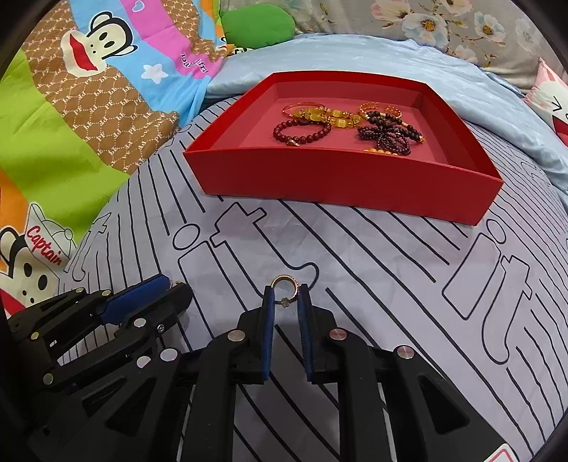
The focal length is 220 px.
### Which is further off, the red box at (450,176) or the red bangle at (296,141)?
The red bangle.

